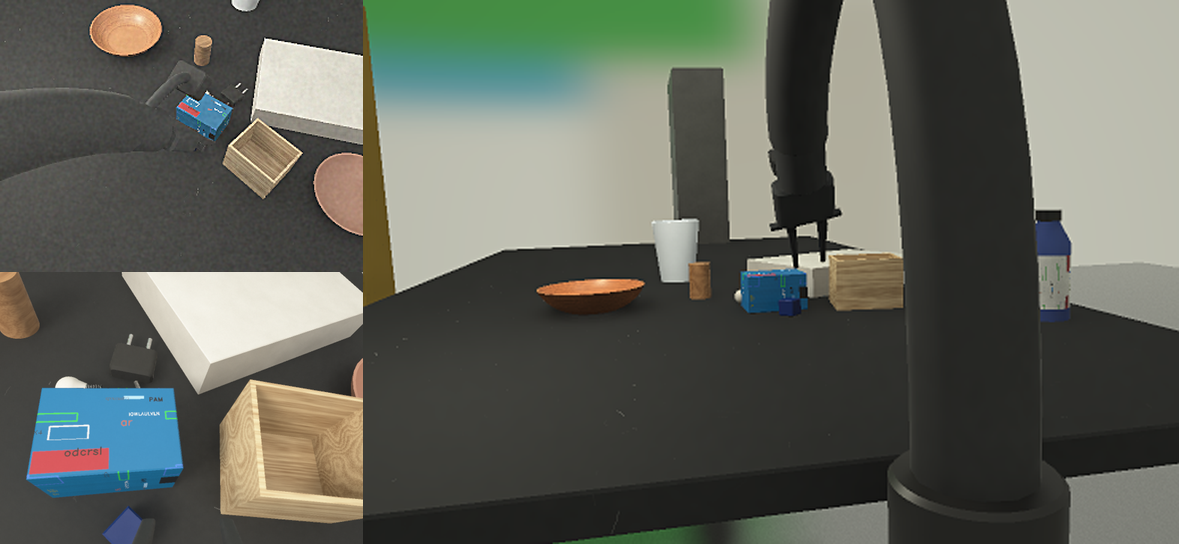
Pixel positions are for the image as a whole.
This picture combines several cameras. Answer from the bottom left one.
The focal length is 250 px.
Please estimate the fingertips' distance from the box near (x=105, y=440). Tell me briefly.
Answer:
Close to 6.7 cm.
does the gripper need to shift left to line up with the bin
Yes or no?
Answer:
no
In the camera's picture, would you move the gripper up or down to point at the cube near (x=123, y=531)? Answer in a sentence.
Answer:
Camera frame says down.
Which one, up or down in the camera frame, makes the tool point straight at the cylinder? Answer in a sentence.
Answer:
Shift up.
